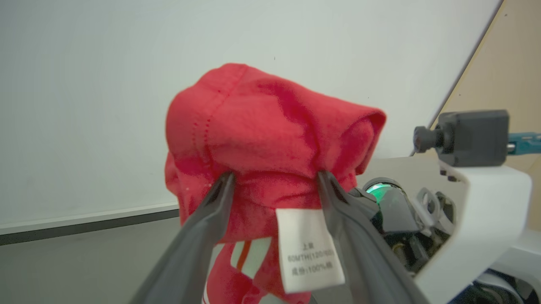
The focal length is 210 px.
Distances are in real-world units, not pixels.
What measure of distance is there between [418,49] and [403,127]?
0.483 m

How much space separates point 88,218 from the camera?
565mm

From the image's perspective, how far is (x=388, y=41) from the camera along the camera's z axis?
0.827 meters

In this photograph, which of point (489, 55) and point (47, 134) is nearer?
point (47, 134)

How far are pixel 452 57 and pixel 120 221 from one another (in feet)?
5.795

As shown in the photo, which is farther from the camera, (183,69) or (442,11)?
(442,11)

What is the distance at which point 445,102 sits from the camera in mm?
1309

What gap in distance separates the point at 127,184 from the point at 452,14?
1530mm

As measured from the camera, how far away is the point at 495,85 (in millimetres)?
1045

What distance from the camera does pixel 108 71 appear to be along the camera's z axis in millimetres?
440

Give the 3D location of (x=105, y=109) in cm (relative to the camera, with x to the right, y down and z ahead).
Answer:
(-37.3, -8.6, 47.1)

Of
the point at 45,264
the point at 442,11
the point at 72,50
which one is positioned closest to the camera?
the point at 72,50

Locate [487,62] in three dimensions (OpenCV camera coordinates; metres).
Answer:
(1.203, -0.462, 1.062)

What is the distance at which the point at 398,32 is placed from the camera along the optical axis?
0.831 metres

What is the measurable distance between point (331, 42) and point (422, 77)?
28.98 inches

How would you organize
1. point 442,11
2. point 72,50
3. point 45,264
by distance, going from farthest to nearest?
point 442,11 → point 45,264 → point 72,50

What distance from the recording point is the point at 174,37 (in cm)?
47.3

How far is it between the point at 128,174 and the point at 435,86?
1603mm

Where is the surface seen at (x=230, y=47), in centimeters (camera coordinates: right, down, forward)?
(-10.0, -26.2, 54.8)

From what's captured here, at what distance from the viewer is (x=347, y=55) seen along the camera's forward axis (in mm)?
763

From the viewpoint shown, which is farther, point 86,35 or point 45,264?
point 45,264

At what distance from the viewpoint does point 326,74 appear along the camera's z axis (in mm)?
764

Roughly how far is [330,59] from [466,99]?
103.5 cm
